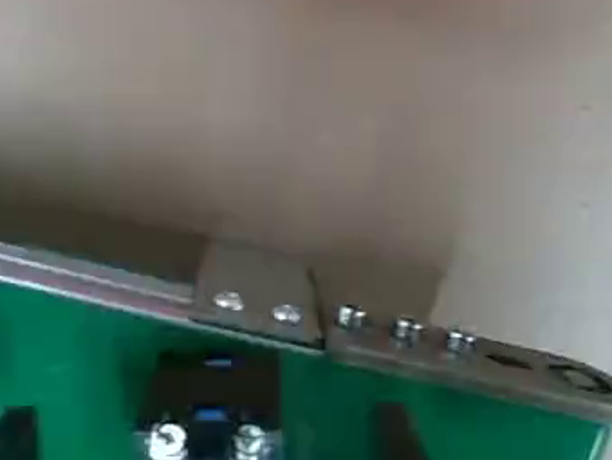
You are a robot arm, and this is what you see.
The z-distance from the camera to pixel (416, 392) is 17.8 centimetres.
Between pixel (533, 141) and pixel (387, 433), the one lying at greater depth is pixel (533, 141).
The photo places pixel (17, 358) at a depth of 17.0 centimetres.
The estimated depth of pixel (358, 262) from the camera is 23.9 centimetres.
